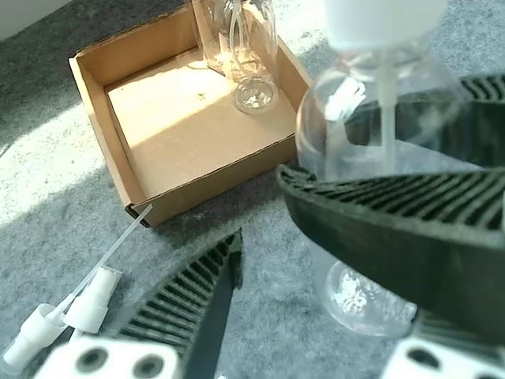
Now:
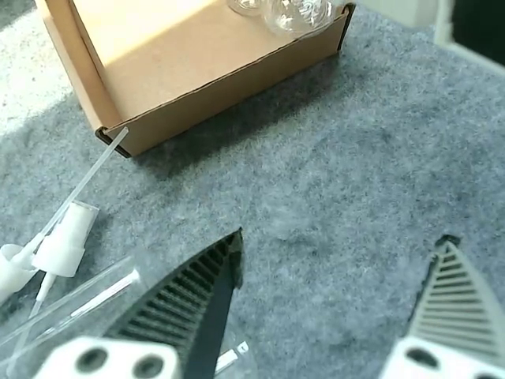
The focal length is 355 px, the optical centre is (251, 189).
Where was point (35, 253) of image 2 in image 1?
[65, 312]
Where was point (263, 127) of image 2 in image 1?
[264, 204]
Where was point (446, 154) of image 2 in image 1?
hidden
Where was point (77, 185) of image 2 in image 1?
[106, 253]
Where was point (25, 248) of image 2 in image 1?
[57, 307]
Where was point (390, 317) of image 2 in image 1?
[372, 370]
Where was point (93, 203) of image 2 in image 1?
[118, 268]
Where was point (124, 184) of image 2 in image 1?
[145, 251]
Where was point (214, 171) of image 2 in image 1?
hidden
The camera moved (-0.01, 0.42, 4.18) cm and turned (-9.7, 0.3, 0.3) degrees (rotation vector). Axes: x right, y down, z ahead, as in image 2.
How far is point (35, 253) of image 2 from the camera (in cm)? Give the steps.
In image 1: (65, 312)
Lens distortion: small
Corrected for the turn = (65, 312) rotated by (9.7, -0.3, -0.3) degrees = (71, 249)
Parallax in x = 71 - 35 = 36 px
Pixels from centre = 71 - 251 = -180 px
Depth = (focal length * move right - pixels from centre * move ahead) / parallax = (355 * (-0.01) - (-180) * 4.18) / 36 = (-3.55 - (-752.4)) / 36 = 748.85 / 36 = 20.8 cm
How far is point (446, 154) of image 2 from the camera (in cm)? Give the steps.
In image 1: hidden, so can't triangulate
Estimated depth: about 20.2 cm
